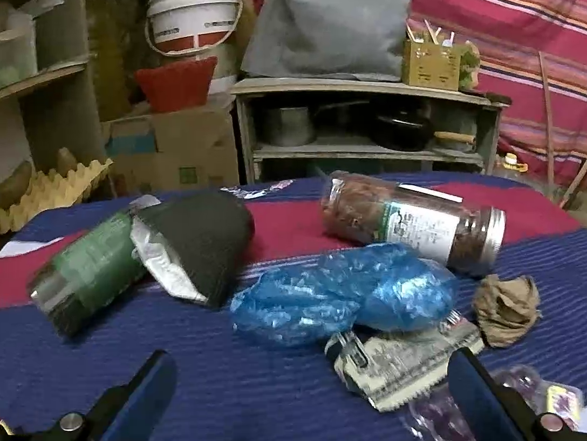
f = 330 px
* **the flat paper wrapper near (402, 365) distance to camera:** 17 cm.
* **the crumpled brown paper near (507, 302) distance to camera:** 18 cm.
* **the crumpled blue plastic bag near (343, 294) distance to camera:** 18 cm.
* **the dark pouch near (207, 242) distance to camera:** 22 cm.
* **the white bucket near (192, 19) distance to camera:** 74 cm.
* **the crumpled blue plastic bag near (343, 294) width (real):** 5 cm.
